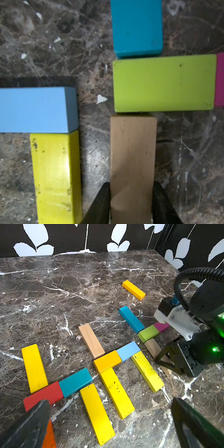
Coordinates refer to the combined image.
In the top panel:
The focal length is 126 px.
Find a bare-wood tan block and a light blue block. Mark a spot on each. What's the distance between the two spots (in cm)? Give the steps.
Bare-wood tan block: pixel (133, 151), depth: about 8.1 cm
Light blue block: pixel (26, 109), depth: about 8.5 cm
Gap in the image plane: about 7.6 cm
Depth gap = 8.5 - 8.1 = 0.4 cm
Distance = sqrt(gap in the image plane^2 + depth gap^2) = sqrt(7.6^2 + 0.4^2) = 7.6 cm
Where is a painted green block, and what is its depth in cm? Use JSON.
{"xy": [164, 83], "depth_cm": 7.5}
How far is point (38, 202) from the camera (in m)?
0.094
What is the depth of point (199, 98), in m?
0.075
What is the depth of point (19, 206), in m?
0.112
